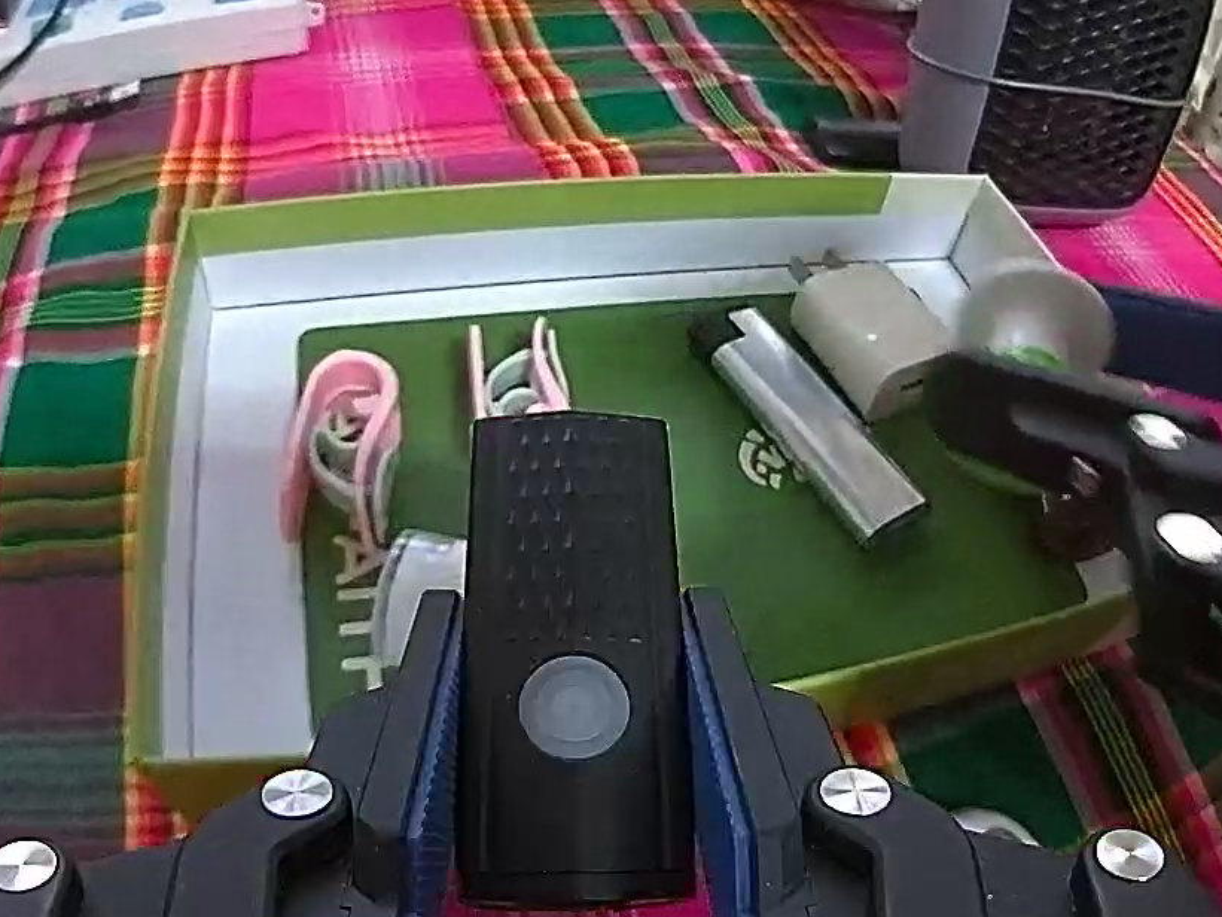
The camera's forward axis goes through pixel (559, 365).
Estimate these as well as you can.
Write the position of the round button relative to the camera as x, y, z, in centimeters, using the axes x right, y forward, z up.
(0.2, 10.1, -3.8)
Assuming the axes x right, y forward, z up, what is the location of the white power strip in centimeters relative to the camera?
(-21.0, 31.7, 13.0)
